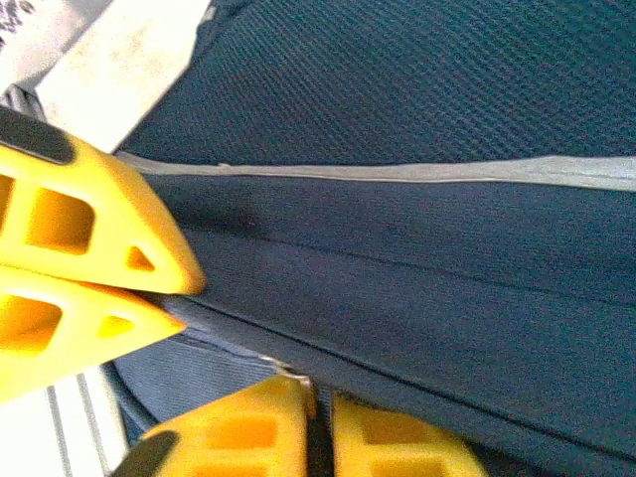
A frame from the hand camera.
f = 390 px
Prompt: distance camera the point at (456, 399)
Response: 0.063m

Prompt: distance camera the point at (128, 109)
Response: 0.376m

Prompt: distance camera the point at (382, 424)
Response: 0.066m

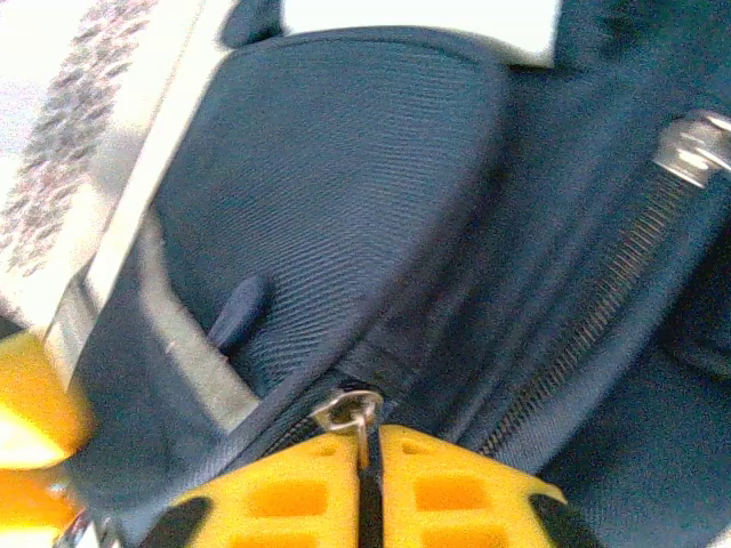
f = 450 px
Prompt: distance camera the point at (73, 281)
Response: 0.644m

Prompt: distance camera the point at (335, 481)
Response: 0.068m

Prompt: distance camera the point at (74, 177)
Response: 0.603m

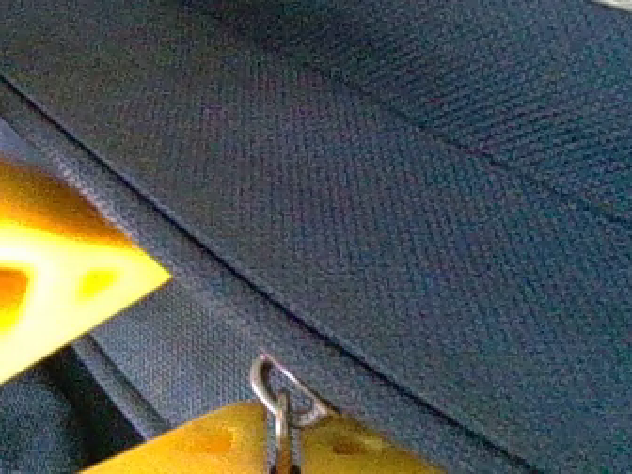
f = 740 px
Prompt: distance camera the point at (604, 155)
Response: 0.084m

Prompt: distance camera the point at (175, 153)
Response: 0.097m

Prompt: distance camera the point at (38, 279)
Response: 0.095m

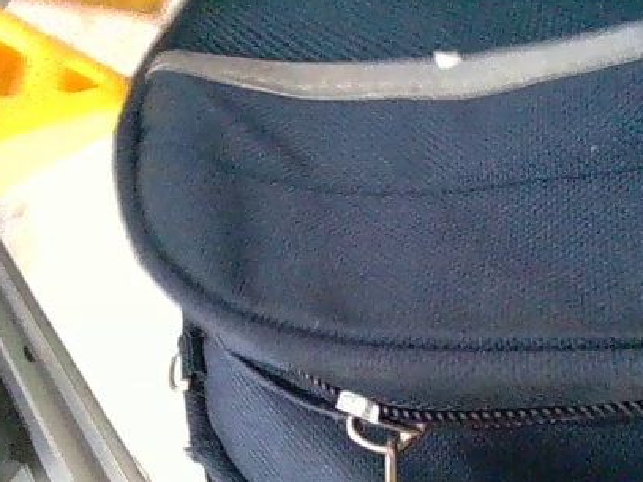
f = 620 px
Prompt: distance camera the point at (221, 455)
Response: 0.126m

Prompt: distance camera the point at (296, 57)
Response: 0.139m

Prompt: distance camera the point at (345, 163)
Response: 0.124m

